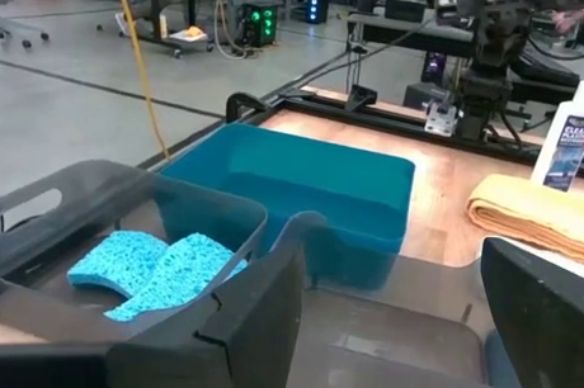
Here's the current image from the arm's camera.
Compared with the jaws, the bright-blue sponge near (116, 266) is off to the left.
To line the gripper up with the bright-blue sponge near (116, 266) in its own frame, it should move 21.1 centimeters left and 13.2 centimeters down.
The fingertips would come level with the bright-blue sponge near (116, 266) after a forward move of 20.3 centimeters.
